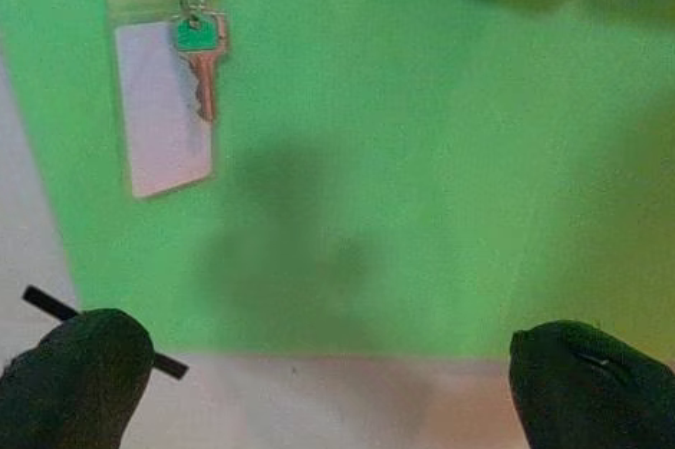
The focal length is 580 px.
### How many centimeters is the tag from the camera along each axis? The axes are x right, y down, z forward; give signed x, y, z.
-5.1, -7.7, 28.5

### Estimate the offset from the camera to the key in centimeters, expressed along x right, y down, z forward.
-3.3, -12.0, 26.6

